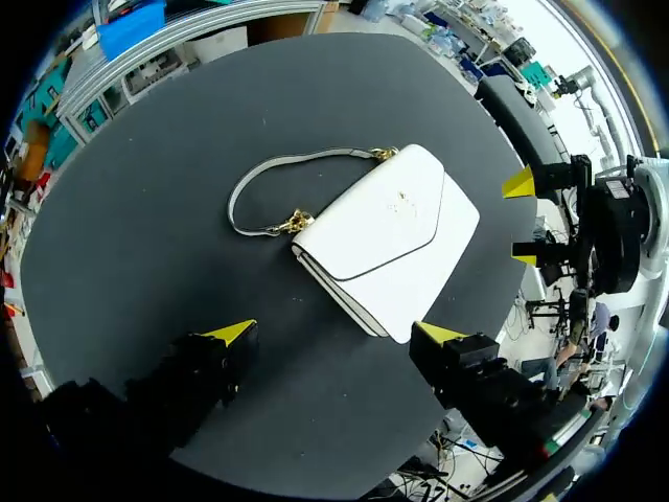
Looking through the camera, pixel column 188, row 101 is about 22 centimeters away.
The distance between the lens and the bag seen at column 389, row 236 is 20 centimeters.
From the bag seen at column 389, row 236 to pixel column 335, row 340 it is 12 centimeters.
